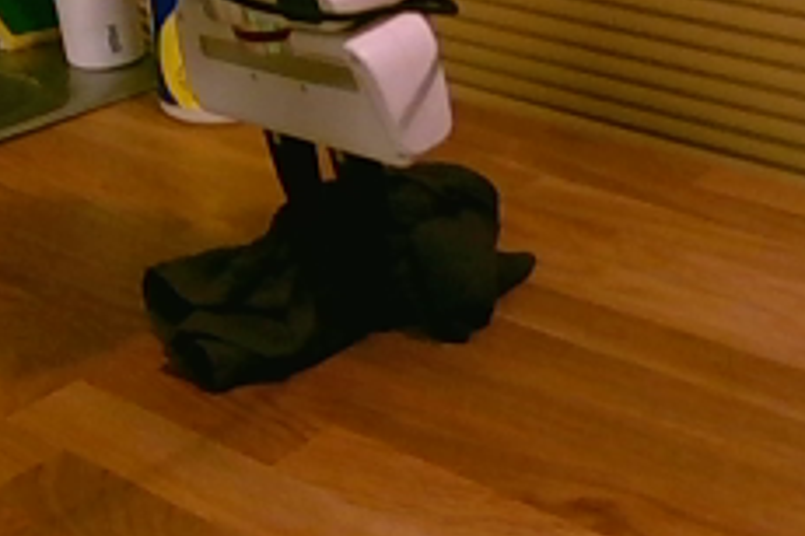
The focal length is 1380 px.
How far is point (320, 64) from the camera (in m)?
0.73
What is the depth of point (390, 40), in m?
0.69
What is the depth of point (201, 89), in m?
0.83
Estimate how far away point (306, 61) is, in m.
0.74
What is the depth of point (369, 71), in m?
0.69
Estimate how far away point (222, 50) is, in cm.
79.7
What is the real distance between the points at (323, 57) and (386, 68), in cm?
5.3
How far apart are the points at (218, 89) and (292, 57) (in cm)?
8.6
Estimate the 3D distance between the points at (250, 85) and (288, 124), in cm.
3.5
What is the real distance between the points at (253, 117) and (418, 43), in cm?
14.5
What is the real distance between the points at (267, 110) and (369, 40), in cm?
12.2
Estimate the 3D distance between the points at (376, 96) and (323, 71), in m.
0.05
